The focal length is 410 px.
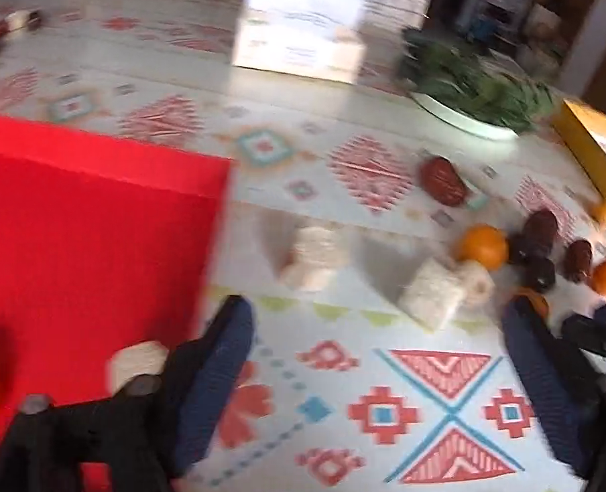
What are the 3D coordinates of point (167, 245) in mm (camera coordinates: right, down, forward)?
(-83, 1, 242)

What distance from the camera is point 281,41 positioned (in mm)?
394

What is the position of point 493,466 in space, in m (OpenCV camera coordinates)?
(0.095, 0.123, 0.183)

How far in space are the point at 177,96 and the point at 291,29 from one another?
0.458 feet

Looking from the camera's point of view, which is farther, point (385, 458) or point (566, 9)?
point (566, 9)

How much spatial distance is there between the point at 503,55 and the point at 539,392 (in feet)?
13.23

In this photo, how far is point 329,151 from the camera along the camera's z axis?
0.35 metres

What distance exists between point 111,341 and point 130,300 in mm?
27

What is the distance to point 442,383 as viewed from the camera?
217 millimetres

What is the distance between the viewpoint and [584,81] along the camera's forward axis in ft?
7.58

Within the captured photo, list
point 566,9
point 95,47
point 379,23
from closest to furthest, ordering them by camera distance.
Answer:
point 95,47 → point 379,23 → point 566,9

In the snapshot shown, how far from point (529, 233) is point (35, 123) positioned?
38.1 cm

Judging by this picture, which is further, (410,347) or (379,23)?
(379,23)

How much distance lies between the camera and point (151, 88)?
0.36m

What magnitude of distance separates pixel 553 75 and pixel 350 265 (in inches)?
134.11

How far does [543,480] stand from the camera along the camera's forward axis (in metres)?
0.18

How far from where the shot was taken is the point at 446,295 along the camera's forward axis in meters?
0.22

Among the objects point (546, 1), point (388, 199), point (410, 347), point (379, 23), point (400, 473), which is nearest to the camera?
point (400, 473)

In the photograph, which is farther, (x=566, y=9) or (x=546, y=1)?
(x=546, y=1)

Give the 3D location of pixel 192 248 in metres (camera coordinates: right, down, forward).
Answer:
(-0.067, 0.003, 0.245)

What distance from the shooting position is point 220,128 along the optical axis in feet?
1.10

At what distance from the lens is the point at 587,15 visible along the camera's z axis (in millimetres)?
2254

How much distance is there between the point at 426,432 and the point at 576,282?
19.4cm
